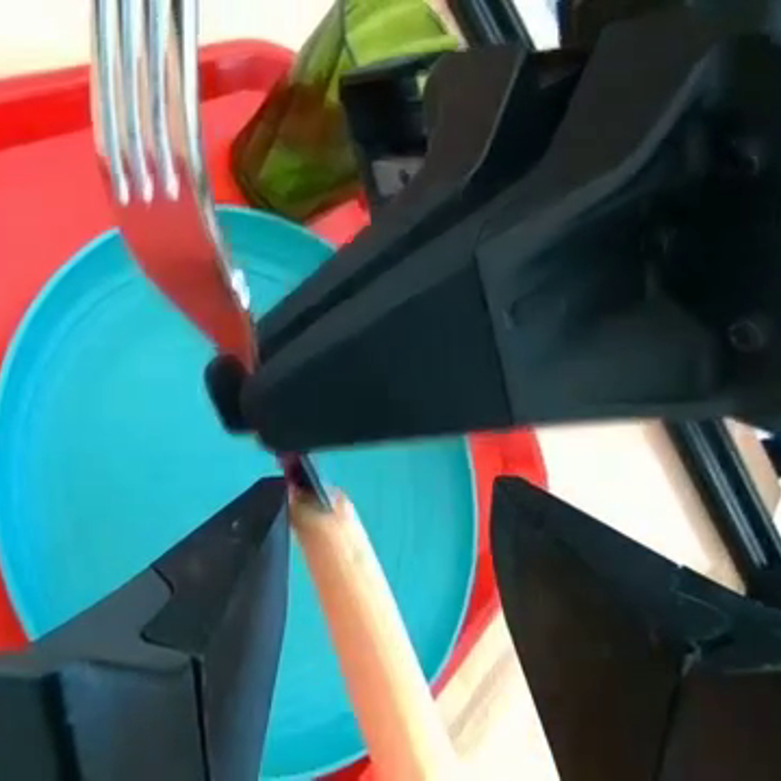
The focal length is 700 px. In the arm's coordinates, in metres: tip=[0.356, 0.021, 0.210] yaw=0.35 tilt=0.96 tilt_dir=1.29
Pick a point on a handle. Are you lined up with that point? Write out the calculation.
Handle: pixel (385, 680)
Where the gripper would land if lowered vertically: (21, 600)
Offset right in the image ~ 0.001 m
Offset up in the image ~ -0.023 m
Image right, in the arm's axes = (cos(yaw), sin(yaw)) = (cos(0.35), sin(0.35)) = (0.939, 0.343)
Image up, in the arm's axes = (-sin(yaw), cos(yaw)) = (-0.343, 0.939)
Move = offset right * image right + offset up * image up = 0.001 * (0.939, 0.343) + (-0.023) * (-0.343, 0.939) = (0.009, -0.021) m
Target = tip + move = (0.356, 0.021) + (0.009, -0.021) = (0.365, 0.000) m
Distance to move = sqrt(0.009**2 + (-0.021)**2) = 0.023 m
Lined up (within 0.02 m)? 0.023 >= 0.02, so no
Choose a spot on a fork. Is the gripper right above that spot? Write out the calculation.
Fork: pixel (148, 126)
Where the gripper would land if lowered vertically: (21, 600)
Offset right in the image ~ -0.054 m (measured parallel to the ground, though from here the point appears right of the landing spot)
Offset up in the image ~ 0.032 m
Image right, in the arm's axes = (cos(yaw), sin(yaw)) = (cos(0.35), sin(0.35)) = (0.939, 0.343)
Image up, in the arm's axes = (-sin(yaw), cos(yaw)) = (-0.343, 0.939)
Move = offset right * image right + offset up * image up = -0.054 * (0.939, 0.343) + 0.032 * (-0.343, 0.939) = (-0.062, 0.012) m
Target = tip + move = (0.356, 0.021) + (-0.062, 0.012) = (0.294, 0.033) m
Distance to move = sqrt((-0.062)**2 + 0.012**2) = 0.063 m
Lined up (within 0.02 m)? 0.063 >= 0.02, so no
